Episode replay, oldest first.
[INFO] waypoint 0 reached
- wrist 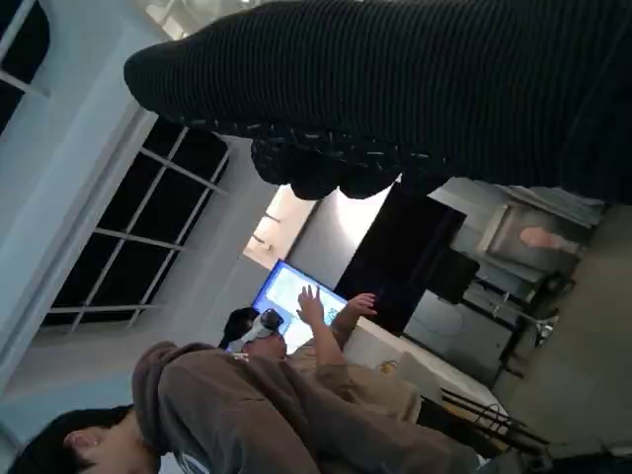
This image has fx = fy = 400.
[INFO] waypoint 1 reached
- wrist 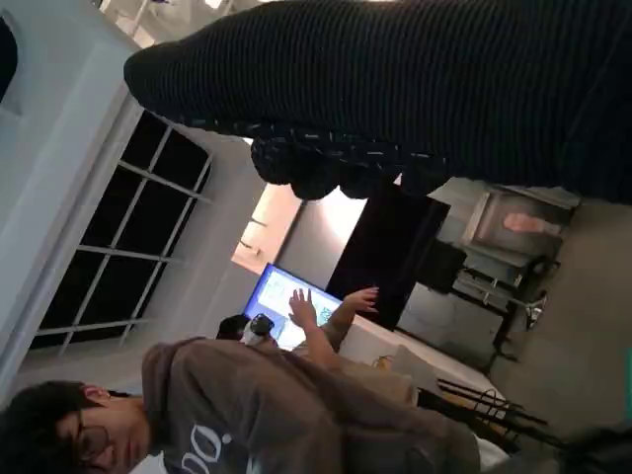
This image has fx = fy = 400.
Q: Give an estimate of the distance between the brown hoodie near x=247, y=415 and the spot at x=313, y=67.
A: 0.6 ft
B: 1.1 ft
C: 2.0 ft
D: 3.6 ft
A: C
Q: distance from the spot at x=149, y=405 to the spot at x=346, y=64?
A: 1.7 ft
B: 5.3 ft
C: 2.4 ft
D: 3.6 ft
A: C
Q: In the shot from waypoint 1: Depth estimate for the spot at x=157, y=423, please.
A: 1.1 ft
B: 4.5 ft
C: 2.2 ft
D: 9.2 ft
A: C
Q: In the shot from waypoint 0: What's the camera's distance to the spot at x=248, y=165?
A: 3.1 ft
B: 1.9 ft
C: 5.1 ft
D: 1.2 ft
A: C
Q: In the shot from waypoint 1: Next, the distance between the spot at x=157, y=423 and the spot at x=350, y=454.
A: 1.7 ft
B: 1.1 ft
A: B
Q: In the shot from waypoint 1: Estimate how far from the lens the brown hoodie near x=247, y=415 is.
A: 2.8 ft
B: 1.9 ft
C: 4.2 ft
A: B
